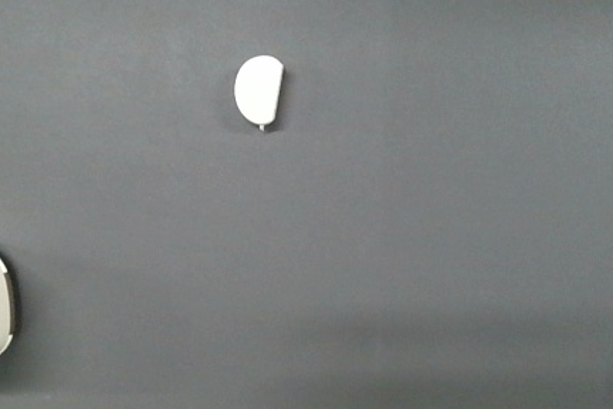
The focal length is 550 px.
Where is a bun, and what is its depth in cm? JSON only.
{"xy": [257, 88], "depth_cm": 52.8}
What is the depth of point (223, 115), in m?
0.56
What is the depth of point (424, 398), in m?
0.62
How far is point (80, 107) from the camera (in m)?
0.56
